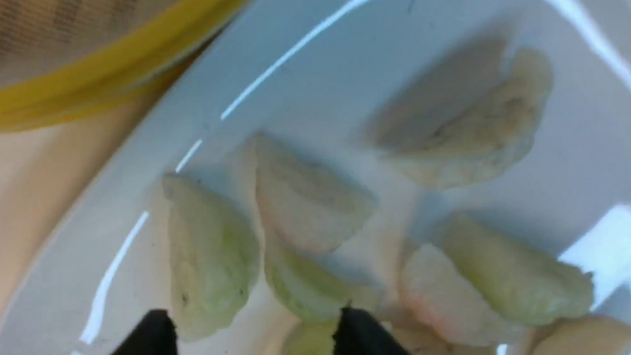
(1) When the plate at x=388, y=46 is moved to the pale green dumpling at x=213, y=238, does it go right or left in the photo?
Solution: Left
(2) If the plate at x=388, y=46 were slid to the pale green dumpling, which way would it move in the image, down or up?
Solution: Down
(3) Is the pale green dumpling narrow enough to fit between fingers that open to 6 centimeters?
Solution: Yep
